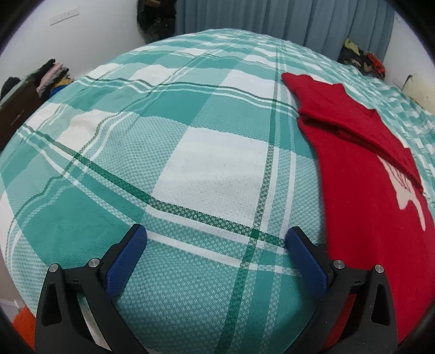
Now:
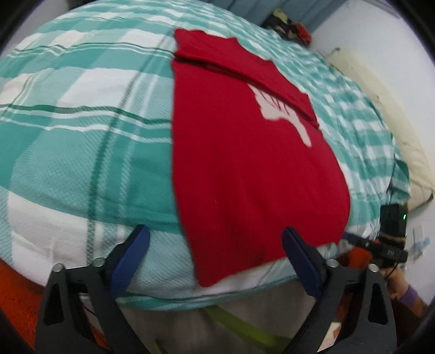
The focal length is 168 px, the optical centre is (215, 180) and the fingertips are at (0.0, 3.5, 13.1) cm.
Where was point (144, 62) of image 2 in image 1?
[270, 124]
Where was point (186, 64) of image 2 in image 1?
[318, 130]
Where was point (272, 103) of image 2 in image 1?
[399, 180]
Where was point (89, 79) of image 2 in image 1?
[196, 151]
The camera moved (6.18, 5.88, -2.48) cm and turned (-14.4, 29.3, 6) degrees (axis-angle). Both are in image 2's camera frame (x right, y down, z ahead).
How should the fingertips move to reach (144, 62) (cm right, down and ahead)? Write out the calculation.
In image 1: (270, 124)
Lens distortion: too large to triangulate
Estimated depth ≈ 16.9 cm
Right of the camera ≈ -9.5 cm
Down from the camera ≈ -15.7 cm
From the fingertips = (right, down, depth) − fingertips = (-9.5, -15.7, 16.9) − (0.0, 3.5, 13.1) = (-9.5, -19.2, 3.8) cm
Between the fingers? no
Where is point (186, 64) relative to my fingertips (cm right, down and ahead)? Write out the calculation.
In image 1: (318, 130)
Lens distortion: too large to triangulate
Estimated depth ≈ 18.7 cm
Right of the camera ≈ -3.9 cm
Down from the camera ≈ -15.7 cm
From the fingertips = (right, down, depth) − fingertips = (-3.9, -15.7, 18.7) − (0.0, 3.5, 13.1) = (-3.9, -19.2, 5.6) cm
Between the fingers? no
